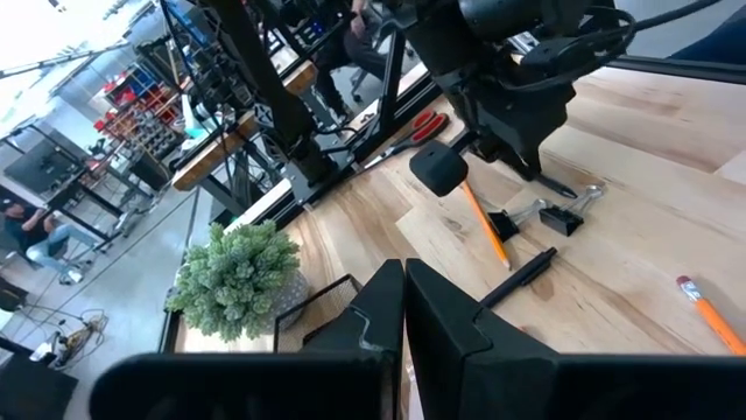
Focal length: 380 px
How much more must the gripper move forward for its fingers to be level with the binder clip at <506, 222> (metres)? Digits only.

0.255

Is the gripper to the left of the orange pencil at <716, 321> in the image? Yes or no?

Yes.

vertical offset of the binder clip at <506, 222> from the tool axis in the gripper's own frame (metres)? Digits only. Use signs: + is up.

-0.082

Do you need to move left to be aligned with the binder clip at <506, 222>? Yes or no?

No.

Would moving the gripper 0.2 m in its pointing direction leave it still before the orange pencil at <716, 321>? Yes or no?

No.

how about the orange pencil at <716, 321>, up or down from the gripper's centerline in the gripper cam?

down

